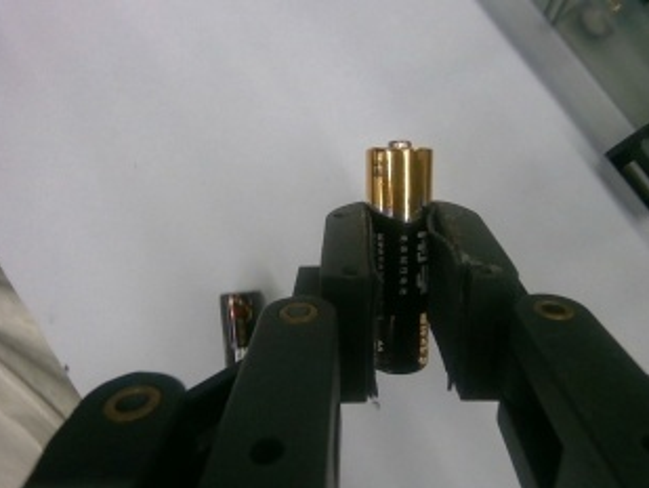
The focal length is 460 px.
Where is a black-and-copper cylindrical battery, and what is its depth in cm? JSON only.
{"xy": [398, 163], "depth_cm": 9.9}
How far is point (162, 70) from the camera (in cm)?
16.9
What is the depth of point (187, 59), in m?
0.168
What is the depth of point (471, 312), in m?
0.078
